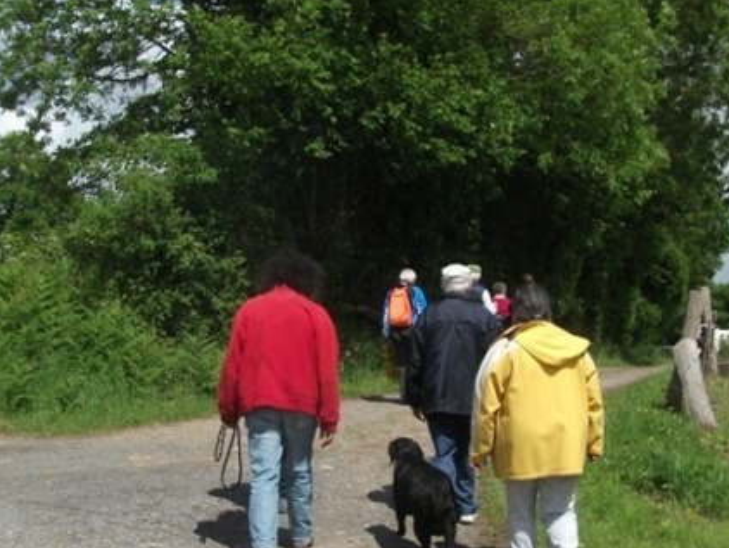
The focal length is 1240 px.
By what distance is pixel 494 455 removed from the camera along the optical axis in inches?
289

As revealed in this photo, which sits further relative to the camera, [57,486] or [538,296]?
[57,486]

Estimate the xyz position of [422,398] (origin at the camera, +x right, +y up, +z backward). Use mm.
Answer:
(400, -859, -8571)

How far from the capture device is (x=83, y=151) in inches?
819

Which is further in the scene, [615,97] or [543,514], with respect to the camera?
[615,97]

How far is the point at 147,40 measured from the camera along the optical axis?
20778mm

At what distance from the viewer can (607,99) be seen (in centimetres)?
2272

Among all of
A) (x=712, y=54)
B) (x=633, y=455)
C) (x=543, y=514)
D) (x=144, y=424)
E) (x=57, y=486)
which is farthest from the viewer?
(x=712, y=54)

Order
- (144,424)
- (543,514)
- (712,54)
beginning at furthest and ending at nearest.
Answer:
1. (712,54)
2. (144,424)
3. (543,514)

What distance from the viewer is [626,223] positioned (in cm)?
3623

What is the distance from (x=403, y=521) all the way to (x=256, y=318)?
1818 mm

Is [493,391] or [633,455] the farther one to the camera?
[633,455]

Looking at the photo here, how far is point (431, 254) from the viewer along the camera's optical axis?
2491cm

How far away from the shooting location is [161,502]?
9184 millimetres

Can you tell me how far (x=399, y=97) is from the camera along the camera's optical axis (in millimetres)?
20322

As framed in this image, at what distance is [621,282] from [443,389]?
102ft

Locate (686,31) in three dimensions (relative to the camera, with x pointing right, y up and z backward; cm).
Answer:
(849, 636, -3294)

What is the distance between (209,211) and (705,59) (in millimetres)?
19144

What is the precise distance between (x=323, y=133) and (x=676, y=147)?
17.0 metres

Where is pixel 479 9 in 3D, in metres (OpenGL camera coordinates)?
(1.93, 4.43, -20.97)

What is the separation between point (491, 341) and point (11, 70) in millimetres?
14096

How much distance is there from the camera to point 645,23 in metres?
23.8

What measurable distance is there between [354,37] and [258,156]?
2499 mm
